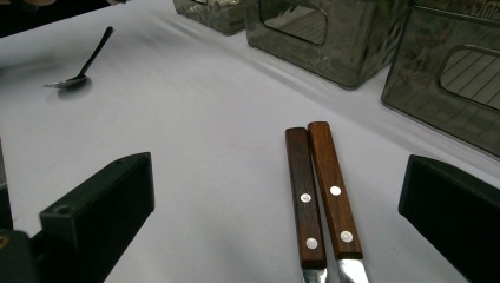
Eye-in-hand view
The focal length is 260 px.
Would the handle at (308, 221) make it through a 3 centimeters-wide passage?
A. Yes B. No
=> A
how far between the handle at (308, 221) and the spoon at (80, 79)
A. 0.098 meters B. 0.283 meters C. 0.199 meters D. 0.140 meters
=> B
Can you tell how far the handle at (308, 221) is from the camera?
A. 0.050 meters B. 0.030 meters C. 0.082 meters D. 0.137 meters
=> D
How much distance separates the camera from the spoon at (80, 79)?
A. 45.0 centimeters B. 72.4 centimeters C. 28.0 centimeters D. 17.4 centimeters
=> C
